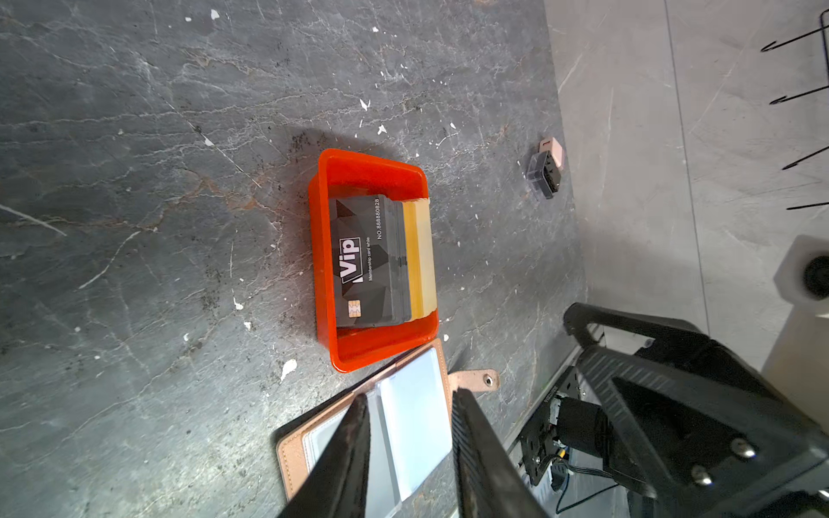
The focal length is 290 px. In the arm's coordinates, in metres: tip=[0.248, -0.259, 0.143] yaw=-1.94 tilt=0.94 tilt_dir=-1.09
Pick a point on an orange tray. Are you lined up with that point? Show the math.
Orange tray: pixel (352, 173)
Spot straight below the gripper: (274, 359)
Error right in the picture: about 0.034 m
Error up in the picture: about 0.120 m
Picture right, in the arm's axes = (cos(yaw), sin(yaw)) = (cos(-1.94), sin(-1.94)) = (-0.361, -0.933)
Picture up, in the arm's axes = (-sin(yaw), cos(yaw)) = (0.933, -0.361)
Move = error right * picture right + error up * picture up = 0.034 * (-0.361, -0.933) + 0.120 * (0.933, -0.361) = (0.100, -0.075) m
Goal = tip + move = (0.248, -0.259) + (0.100, -0.075) = (0.348, -0.334) m
Length of the move = sqrt(0.100^2 + (-0.075)^2) = 0.125 m
Lined up (within 0.02 m)? 0.125 >= 0.02, so no
